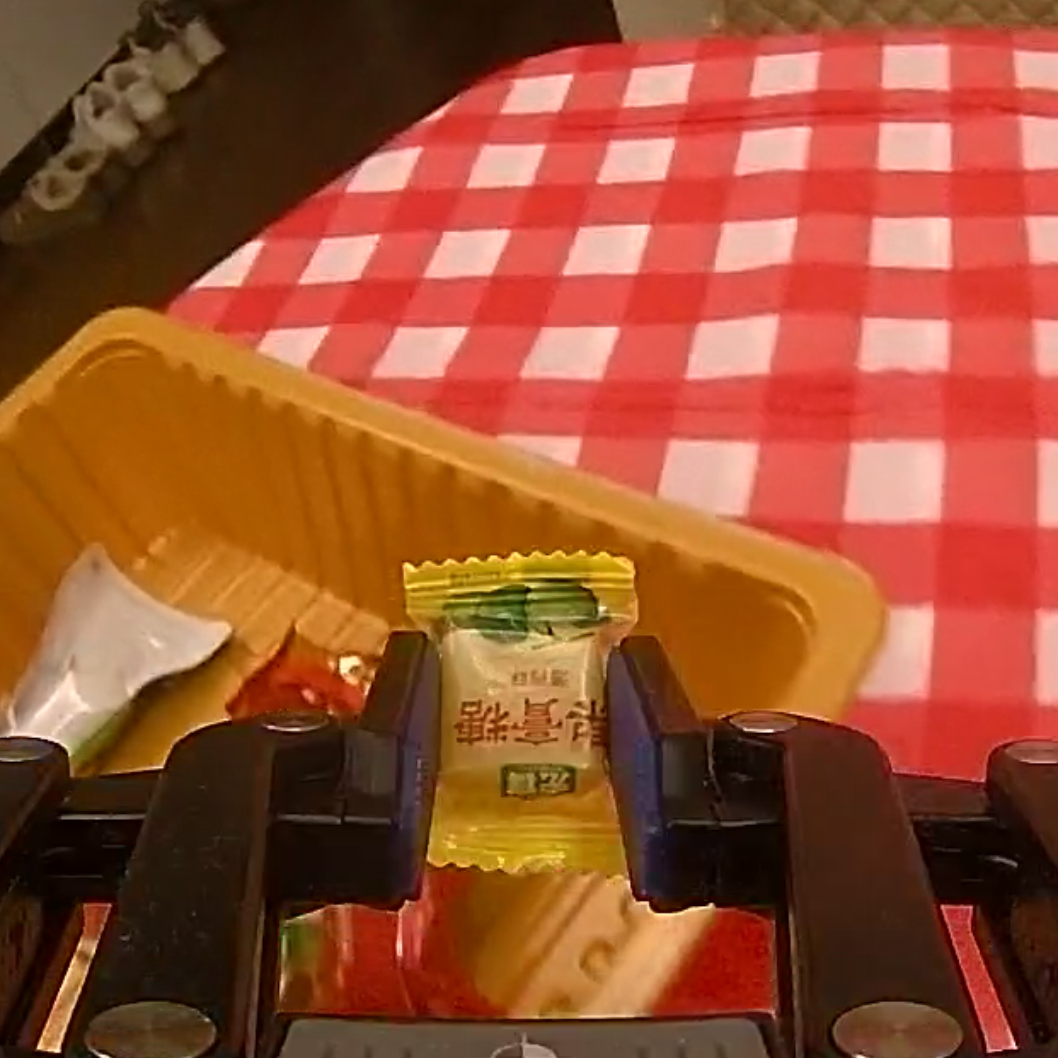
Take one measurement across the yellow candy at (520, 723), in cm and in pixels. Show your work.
True size ≈ 3.7 cm
Endpoints: (520, 554), (520, 878)
Apparent size = 878 - 554 = 324 px
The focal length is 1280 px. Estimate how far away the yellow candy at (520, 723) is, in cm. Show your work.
Distance = focal length · true size / apparent size = 1280 · 3.7 / 324 = 14.6 cm
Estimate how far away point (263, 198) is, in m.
2.054
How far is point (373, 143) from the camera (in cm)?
209.4
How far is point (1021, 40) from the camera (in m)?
0.489
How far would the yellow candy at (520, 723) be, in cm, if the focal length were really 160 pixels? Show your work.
Distance = focal length · true size / apparent size = 160 · 3.7 / 324 = 1.8 cm
